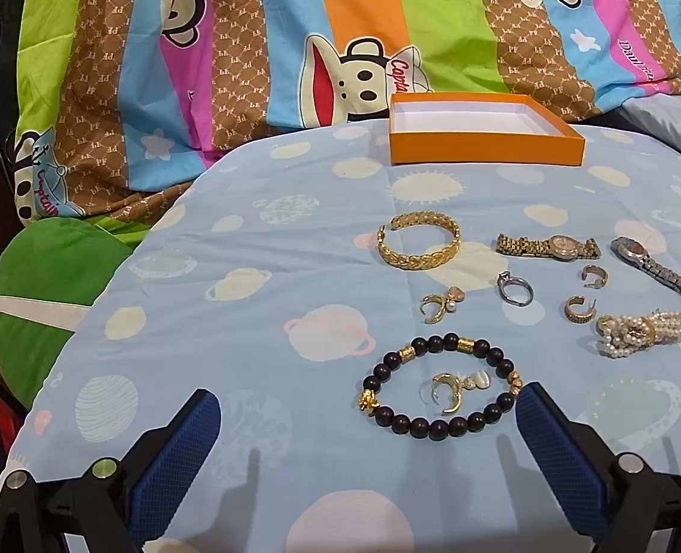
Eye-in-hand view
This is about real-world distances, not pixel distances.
Straight-line distance, pixel x=161, y=351 to pixel x=412, y=390: 14.8 centimetres.
Straight-line distance, pixel x=512, y=469 to pixel x=189, y=33: 78.7 centimetres.
Straight-line distance, pixel x=216, y=51 to pixel x=197, y=550: 71.7 centimetres.
The depth of pixel x=332, y=437 is 14.7 centimetres.
The photo places pixel x=197, y=550 at a depth of 11.0 centimetres.
Between pixel x=216, y=51 and pixel x=512, y=469, the nearer to the camera turns out to be pixel x=512, y=469.
By my estimate, pixel x=189, y=33 is 55.5 centimetres from the camera.
With pixel x=412, y=390 set to zero depth, pixel x=161, y=351 sits at 4.2 centimetres.
